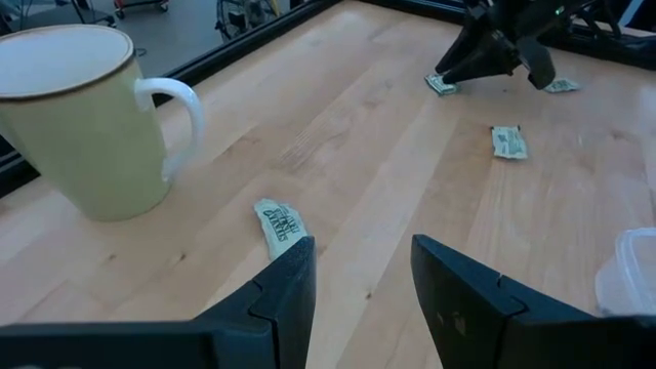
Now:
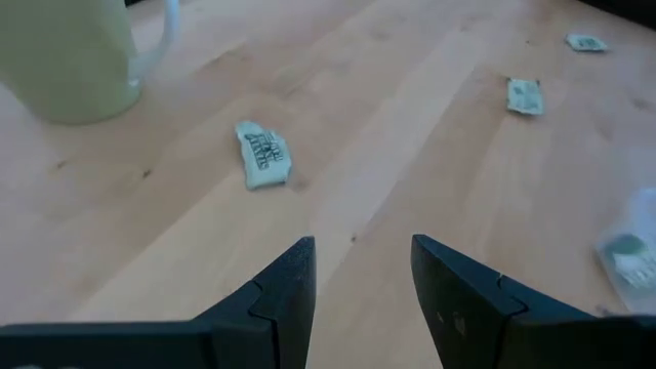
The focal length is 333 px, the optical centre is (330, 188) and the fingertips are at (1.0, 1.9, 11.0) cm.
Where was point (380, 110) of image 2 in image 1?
[379, 172]
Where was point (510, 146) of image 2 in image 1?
[502, 191]
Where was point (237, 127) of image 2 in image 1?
[256, 205]
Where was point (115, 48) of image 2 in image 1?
[152, 154]
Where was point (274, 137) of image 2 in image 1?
[288, 211]
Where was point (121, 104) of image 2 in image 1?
[156, 197]
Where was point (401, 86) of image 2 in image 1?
[395, 148]
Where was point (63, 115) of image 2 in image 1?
[109, 214]
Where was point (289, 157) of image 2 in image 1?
[304, 227]
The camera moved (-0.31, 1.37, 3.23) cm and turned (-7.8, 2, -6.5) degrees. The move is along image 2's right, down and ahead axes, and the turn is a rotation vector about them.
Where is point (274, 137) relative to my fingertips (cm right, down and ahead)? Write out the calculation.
In image 1: (288, 211)
Lens distortion: small
With the camera's turn undone = (288, 211) rotated by (7.8, -2, 6.5) degrees = (276, 160)
Parallax in y = 160 − 137 = 23 px
Pixels from centre = 160 − 188 = -28 px
Depth = (focal length × move down − pixels from centre × move ahead) / parallax = (333 × 1.37 − (-28) × 3.23) / 23 = (456.21 − (-90.44)) / 23 = 546.65 / 23 = 23.8 cm
Right of the camera = (x − centre x) × depth / focal length = (274 − 330) × 23.8 / 333 = -4.0 cm
Down from the camera = (y − centre y) × depth / focal length = (137 − 188) × 23.8 / 333 = -3.6 cm
Offset = (right, down, depth) − fingertips = (-4.0, -3.6, 23.8) − (1.0, 1.9, 11.0) = (-5.0, -5.5, 12.8) cm
Between the fingers? no
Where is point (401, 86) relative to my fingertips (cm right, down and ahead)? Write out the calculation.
In image 1: (395, 148)
Lens distortion: small
With the camera's turn undone = (395, 148) rotated by (7.8, -2, 6.5) degrees = (391, 109)
Parallax in y = 109 − 86 = 23 px
Pixels from centre = 109 − 188 = -79 px
Depth = (focal length × move down − pixels from centre × move ahead) / parallax = (333 × 1.37 − (-79) × 3.23) / 23 = (456.21 − (-255.17)) / 23 = 711.38 / 23 = 30.9 cm
Right of the camera = (x − centre x) × depth / focal length = (401 − 330) × 30.9 / 333 = 6.6 cm
Down from the camera = (y − centre y) × depth / focal length = (86 − 188) × 30.9 / 333 = -9.5 cm
Offset = (right, down, depth) − fingertips = (6.6, -9.5, 30.9) − (1.0, 1.9, 11.0) = (5.6, -11.4, 19.9) cm
Between the fingers? no
